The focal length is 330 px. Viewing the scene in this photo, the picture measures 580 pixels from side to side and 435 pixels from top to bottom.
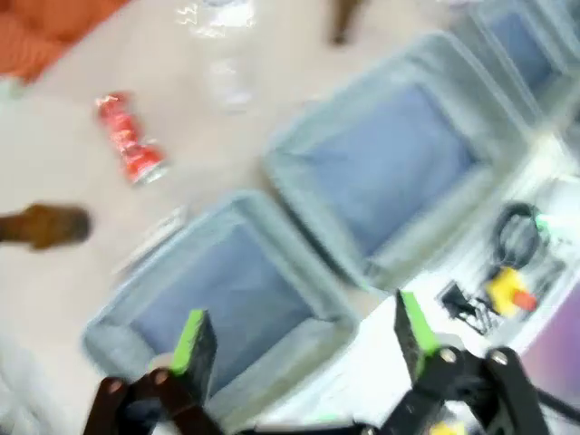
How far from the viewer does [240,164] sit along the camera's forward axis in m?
0.410

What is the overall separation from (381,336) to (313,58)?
1.629 feet

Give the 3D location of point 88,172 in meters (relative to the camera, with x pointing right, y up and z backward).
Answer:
(-0.273, 0.067, -0.383)

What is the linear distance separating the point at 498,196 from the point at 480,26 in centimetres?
24.4

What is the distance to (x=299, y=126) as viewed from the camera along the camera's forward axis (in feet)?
1.118

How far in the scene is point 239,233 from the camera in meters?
0.406

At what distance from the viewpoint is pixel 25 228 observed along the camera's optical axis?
0.815 ft

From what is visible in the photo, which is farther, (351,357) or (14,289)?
(351,357)

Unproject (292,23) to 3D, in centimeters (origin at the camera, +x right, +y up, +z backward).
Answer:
(0.2, 28.3, -40.8)

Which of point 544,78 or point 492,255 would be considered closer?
point 544,78

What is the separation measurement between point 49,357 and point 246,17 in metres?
0.584

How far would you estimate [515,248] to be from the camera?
611 mm

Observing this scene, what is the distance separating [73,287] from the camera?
38.3 centimetres

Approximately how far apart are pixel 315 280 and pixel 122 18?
1.532ft

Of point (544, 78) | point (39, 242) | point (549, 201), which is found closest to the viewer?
point (39, 242)

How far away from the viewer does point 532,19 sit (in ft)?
1.419

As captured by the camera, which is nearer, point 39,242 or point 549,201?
point 39,242

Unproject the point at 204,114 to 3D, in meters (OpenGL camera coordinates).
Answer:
(-0.112, 0.140, -0.401)

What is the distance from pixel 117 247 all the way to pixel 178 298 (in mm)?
106

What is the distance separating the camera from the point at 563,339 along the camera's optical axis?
0.577 metres

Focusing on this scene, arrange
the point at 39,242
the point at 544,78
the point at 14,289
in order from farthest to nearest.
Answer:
1. the point at 544,78
2. the point at 14,289
3. the point at 39,242

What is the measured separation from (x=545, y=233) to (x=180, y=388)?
81.1cm

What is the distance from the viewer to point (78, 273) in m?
0.384
